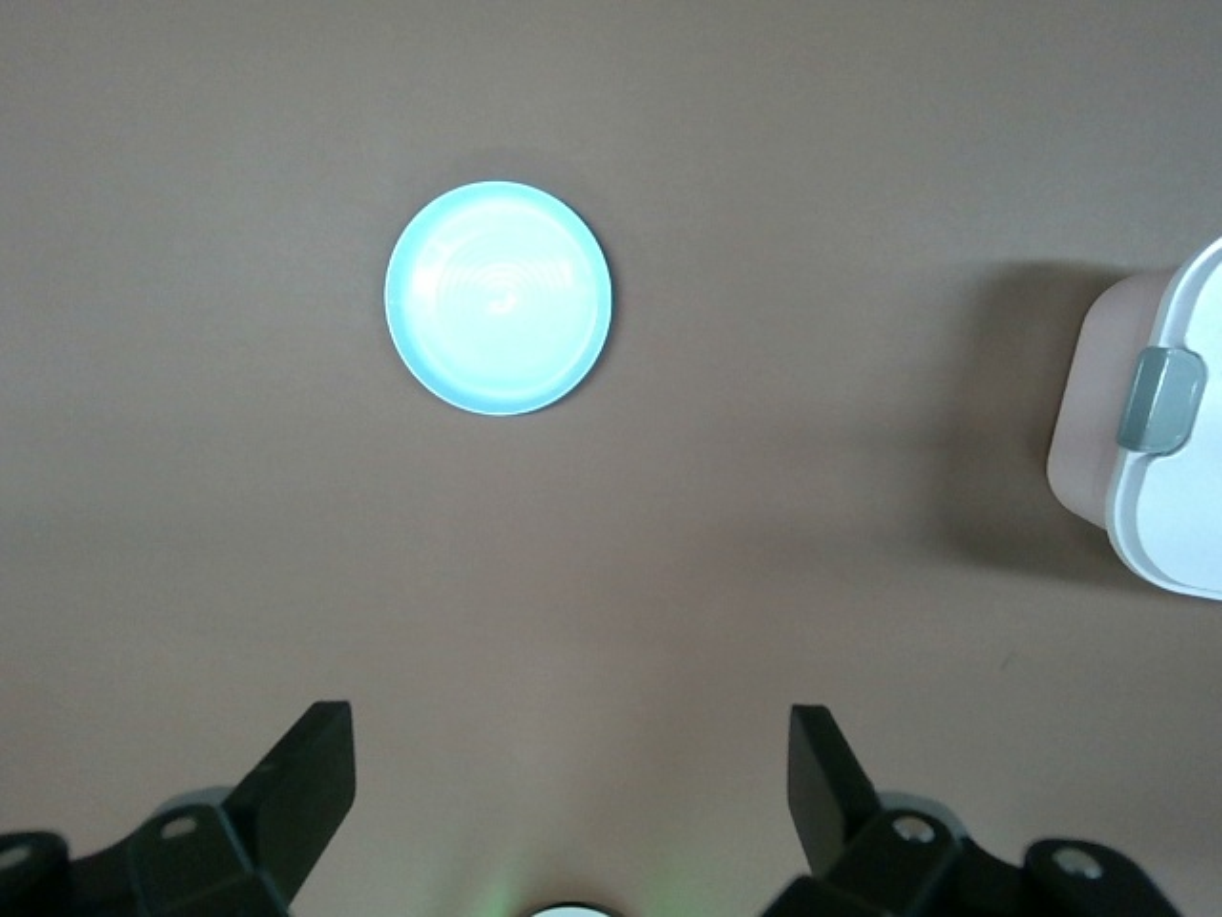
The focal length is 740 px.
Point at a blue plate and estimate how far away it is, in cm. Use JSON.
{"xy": [501, 295], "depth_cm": 60.3}
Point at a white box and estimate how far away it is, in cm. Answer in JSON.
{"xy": [1167, 476], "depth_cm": 45.9}
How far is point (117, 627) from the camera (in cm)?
68.0
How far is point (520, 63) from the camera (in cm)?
57.6
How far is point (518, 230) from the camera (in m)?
0.592
